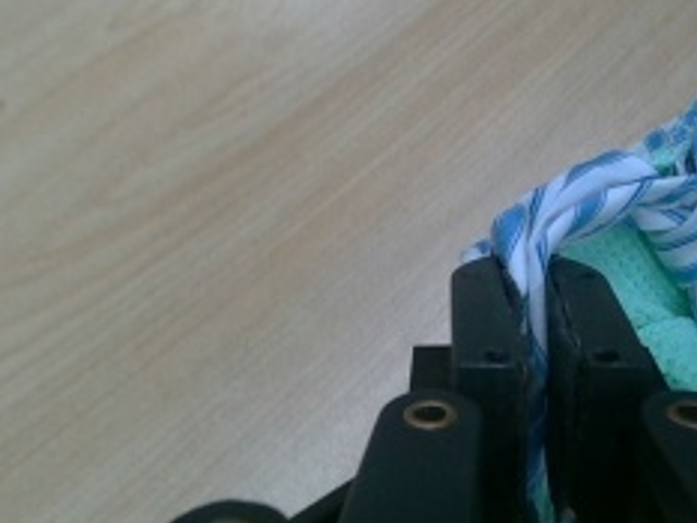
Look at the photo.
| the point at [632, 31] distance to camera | 191 millimetres |
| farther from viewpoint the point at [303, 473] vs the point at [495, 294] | the point at [303, 473] |
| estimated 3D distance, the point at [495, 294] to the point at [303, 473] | 85 millimetres |
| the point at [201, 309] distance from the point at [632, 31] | 151 millimetres |
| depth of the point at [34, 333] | 180 millimetres |
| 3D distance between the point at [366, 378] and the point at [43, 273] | 91 millimetres |
